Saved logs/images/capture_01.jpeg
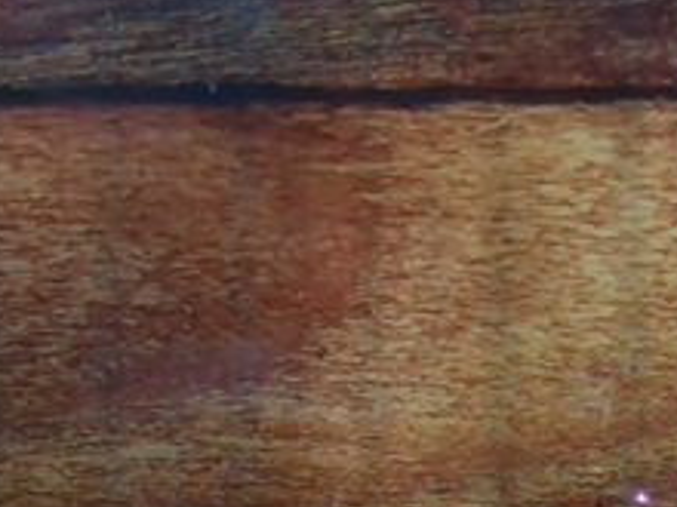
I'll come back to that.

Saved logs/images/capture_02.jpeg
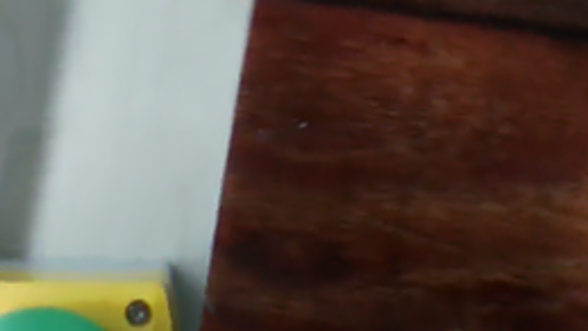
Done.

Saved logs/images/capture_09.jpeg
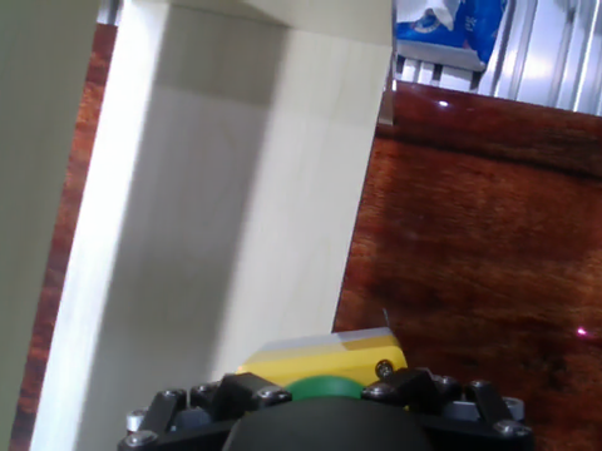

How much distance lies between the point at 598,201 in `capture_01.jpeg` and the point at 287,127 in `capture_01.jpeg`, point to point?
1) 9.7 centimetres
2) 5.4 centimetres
1)
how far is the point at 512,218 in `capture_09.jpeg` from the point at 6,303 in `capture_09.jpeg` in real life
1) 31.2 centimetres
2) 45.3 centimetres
2)
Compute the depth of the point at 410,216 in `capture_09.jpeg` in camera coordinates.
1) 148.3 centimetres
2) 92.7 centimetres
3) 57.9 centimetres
3)
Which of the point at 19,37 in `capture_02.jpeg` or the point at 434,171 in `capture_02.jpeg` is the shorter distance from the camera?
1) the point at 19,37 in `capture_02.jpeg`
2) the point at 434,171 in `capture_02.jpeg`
1)
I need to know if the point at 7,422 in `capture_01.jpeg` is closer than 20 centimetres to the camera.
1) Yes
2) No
2)
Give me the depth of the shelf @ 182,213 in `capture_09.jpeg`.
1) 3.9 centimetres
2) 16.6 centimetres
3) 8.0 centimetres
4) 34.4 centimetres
4)
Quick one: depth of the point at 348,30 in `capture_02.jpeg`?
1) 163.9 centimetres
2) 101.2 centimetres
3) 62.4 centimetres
3)
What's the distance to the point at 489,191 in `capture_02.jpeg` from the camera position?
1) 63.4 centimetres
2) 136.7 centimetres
1)
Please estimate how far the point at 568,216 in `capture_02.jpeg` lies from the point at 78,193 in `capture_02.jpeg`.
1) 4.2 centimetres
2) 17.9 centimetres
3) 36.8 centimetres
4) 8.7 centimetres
3)
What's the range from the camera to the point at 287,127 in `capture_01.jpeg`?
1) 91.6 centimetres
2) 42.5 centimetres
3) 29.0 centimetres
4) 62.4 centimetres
2)
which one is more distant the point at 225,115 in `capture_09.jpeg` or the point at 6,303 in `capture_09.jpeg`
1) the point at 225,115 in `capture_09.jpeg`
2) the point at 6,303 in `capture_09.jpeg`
1)
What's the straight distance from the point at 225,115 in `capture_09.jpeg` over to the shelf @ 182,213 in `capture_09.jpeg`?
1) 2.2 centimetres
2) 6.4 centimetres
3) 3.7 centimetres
2)
